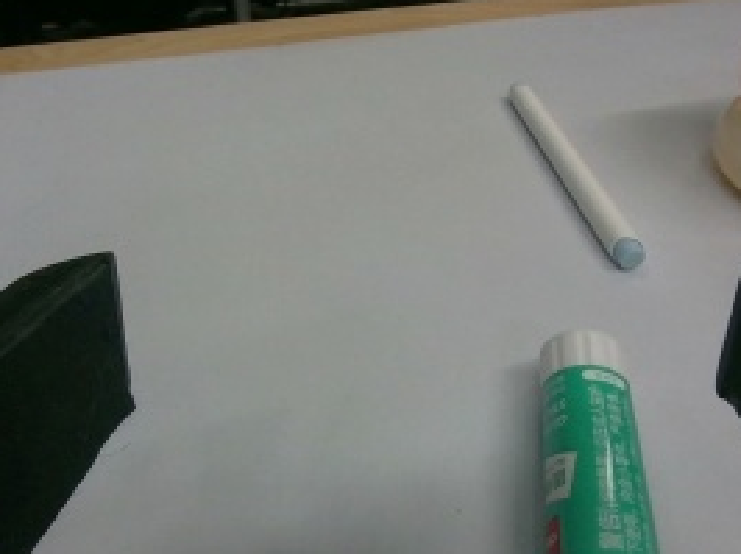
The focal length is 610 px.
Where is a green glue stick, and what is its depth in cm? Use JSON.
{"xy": [600, 530], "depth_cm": 13.4}
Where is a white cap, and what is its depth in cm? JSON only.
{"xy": [580, 346], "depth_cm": 17.6}
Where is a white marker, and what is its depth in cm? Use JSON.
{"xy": [600, 212], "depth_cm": 25.0}
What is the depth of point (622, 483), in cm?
14.2
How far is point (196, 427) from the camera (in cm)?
17.9
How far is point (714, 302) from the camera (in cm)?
22.6
